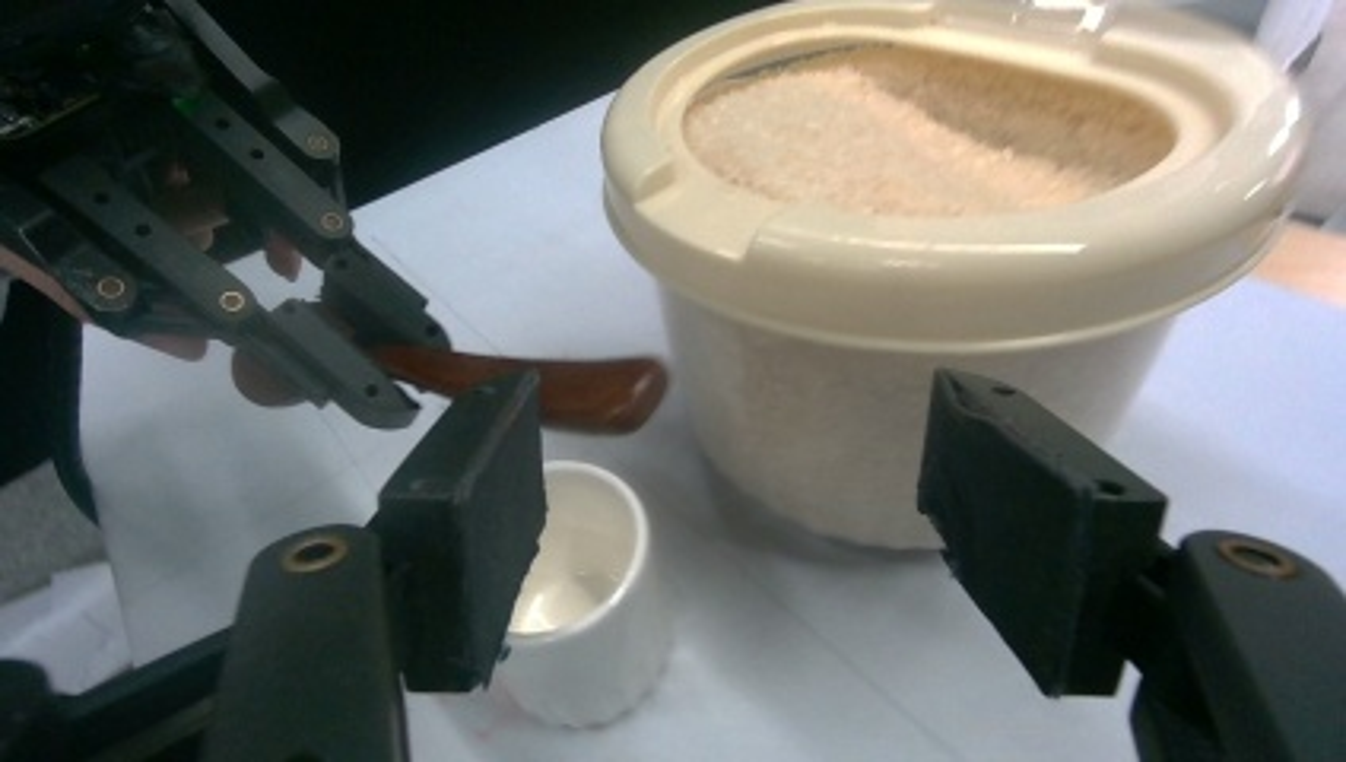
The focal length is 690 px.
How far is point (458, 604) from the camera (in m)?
0.071
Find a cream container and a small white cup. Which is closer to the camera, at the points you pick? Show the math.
Cream container: pixel (1115, 119), depth ≈ 21.1 cm
Small white cup: pixel (592, 630), depth ≈ 18.8 cm
Compare the depths: 18.8 < 21.1
Closer: small white cup
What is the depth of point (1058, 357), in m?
0.173
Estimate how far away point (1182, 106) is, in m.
0.190
